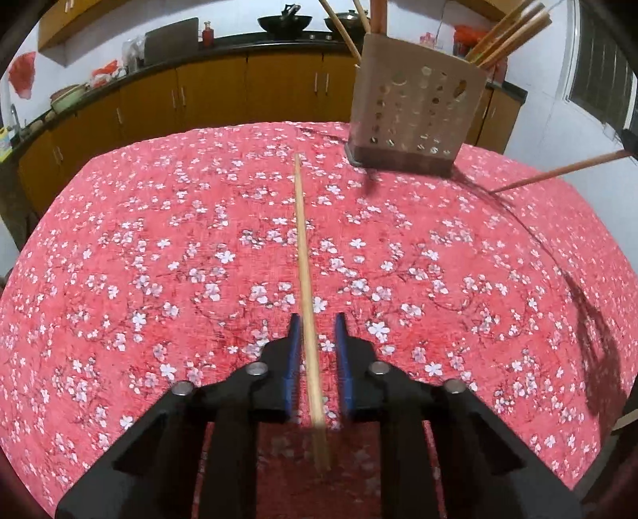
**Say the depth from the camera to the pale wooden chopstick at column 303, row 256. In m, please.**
about 0.158 meters

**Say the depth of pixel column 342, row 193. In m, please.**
about 0.214 meters

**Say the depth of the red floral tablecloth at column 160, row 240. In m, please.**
about 0.165 meters

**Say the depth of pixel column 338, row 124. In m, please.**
about 0.330 meters

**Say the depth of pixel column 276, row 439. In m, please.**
about 0.091 meters

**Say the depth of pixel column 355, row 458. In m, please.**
about 0.087 meters

